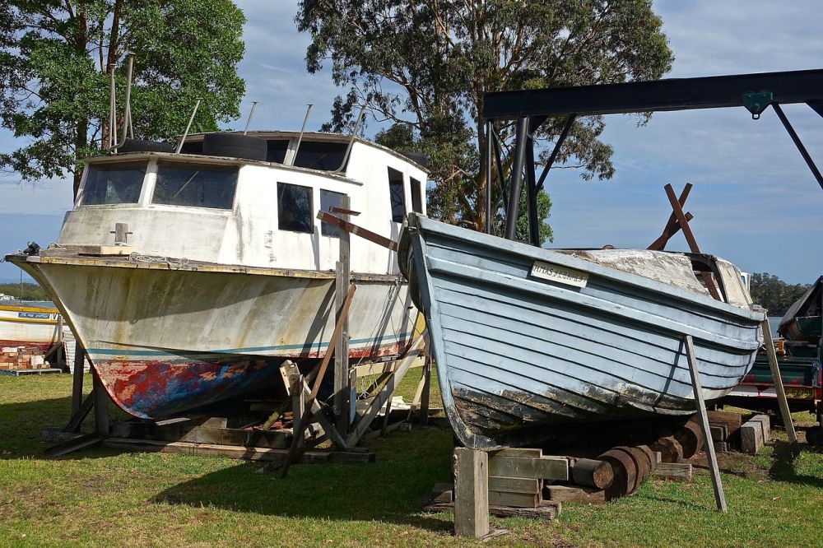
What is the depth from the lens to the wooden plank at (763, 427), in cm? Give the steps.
Edge pixels: (763, 414), (763, 441)
Real span across the line of sight ≈ 32.6 cm
Apparent span = 441 - 414 = 27 px
Focal length ≈ 820 px
Depth = focal length × real span / apparent span = 820 × 32.6 / 27 = 990.1 cm
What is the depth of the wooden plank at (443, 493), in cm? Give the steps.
Edge pixels: (431, 494), (453, 494)
Real span across the line of sight ≈ 18.2 cm
Apparent span = 453 - 431 = 22 px
Depth = focal length × real span / apparent span = 820 × 18.2 / 22 = 678.4 cm
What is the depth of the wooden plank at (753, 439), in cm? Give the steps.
Edge pixels: (751, 421), (751, 454)
Real span across the line of sight ≈ 36.6 cm
Apparent span = 454 - 421 = 33 px
Depth = focal length × real span / apparent span = 820 × 36.6 / 33 = 909.5 cm
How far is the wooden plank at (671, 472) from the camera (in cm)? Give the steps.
Edge pixels: (654, 470), (692, 471)
Real span across the line of sight ≈ 35.5 cm
Apparent span = √((692 - 654)² + (471 - 470)²) = 38 px
Depth = focal length × real span / apparent span = 820 × 35.5 / 38 = 766.1 cm
